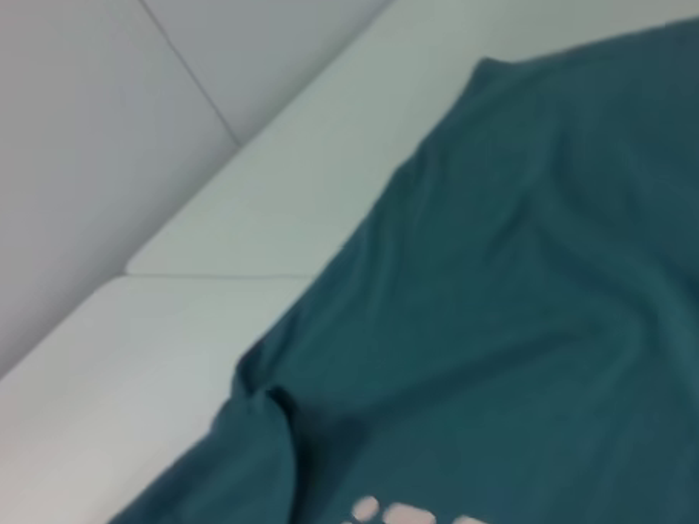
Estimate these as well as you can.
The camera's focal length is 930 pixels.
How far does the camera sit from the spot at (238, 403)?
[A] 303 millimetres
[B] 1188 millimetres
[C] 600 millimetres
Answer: C
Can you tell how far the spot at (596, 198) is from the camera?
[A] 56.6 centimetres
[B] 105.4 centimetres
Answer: A
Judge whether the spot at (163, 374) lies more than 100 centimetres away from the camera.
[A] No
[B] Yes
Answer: A
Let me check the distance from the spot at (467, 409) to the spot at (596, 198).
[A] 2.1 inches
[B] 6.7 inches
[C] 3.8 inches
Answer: B
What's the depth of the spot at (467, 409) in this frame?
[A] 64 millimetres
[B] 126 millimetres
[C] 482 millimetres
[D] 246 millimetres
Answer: C
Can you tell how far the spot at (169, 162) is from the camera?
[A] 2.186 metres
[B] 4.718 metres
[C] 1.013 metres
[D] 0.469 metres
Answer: C
